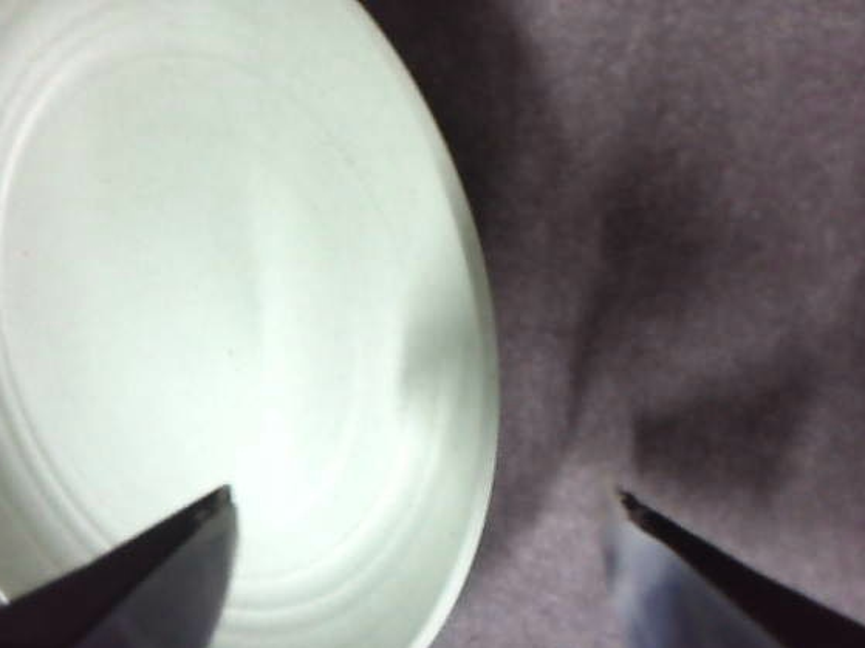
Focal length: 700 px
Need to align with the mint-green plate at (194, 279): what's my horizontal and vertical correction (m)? left by 0.056 meters / up by 0.030 meters
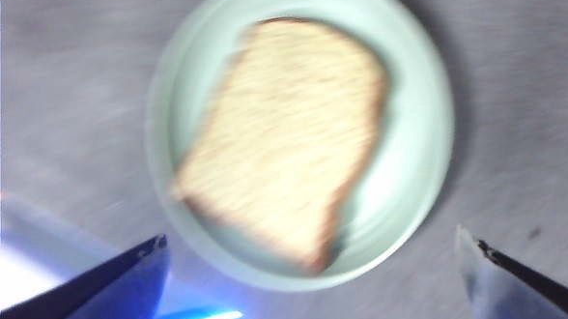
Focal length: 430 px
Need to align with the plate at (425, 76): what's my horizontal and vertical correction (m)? right by 0.060 meters / up by 0.029 meters
